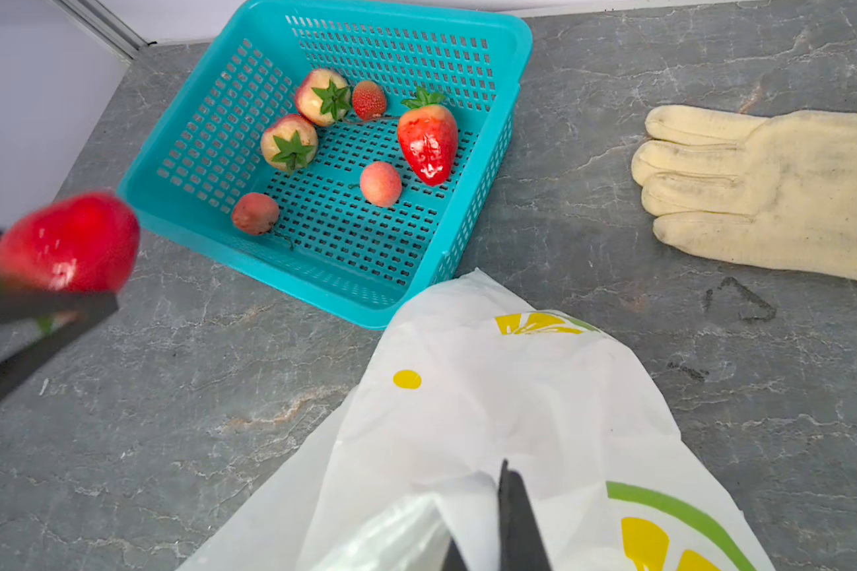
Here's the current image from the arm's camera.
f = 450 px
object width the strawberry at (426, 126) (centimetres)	5.7
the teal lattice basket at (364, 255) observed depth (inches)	17.5
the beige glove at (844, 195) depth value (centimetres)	34.2
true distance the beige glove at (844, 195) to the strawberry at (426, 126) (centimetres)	35.1
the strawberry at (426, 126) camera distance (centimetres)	42.5
